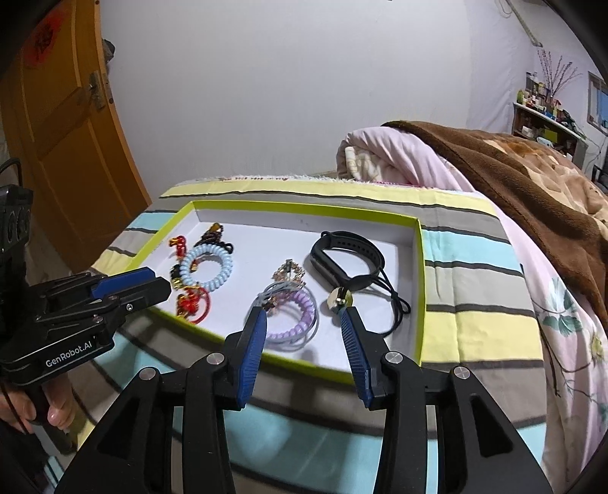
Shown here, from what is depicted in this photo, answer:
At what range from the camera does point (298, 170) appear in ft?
4.148

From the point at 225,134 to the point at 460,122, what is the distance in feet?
5.011

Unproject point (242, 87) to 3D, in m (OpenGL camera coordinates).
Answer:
(-0.291, 0.816, -0.894)

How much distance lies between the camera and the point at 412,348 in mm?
129

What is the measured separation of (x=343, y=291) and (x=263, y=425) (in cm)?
11.2

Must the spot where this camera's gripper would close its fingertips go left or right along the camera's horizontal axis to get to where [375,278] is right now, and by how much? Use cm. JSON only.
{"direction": "right", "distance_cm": 5.7}

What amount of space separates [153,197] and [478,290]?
5.025ft

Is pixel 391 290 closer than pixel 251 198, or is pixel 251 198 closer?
pixel 391 290

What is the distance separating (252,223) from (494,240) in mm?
288

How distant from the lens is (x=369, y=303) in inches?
6.97

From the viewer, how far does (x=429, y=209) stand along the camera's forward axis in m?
0.255

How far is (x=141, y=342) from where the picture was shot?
0.170 m

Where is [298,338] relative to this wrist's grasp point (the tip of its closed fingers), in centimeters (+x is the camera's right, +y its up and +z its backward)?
(-0.4, -2.3, -2.9)

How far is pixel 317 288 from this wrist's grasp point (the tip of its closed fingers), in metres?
0.067

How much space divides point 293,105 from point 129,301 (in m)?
1.187

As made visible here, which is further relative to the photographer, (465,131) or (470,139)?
(465,131)

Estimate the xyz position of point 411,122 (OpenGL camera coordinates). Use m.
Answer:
(0.286, 0.346, -0.492)

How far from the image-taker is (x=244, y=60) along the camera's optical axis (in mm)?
796

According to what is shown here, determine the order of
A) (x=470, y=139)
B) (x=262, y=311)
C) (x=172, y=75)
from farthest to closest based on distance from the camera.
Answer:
(x=172, y=75), (x=470, y=139), (x=262, y=311)

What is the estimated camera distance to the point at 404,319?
161 millimetres

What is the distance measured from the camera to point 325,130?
3.688ft

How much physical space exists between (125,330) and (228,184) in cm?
28.0

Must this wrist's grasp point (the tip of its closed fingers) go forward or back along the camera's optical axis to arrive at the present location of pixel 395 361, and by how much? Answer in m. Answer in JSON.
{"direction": "back", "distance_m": 0.056}

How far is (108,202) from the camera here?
80.4 centimetres

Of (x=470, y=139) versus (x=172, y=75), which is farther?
(x=172, y=75)

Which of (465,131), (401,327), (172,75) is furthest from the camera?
(172,75)

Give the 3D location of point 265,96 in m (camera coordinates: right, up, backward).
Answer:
(-0.183, 0.783, -0.950)
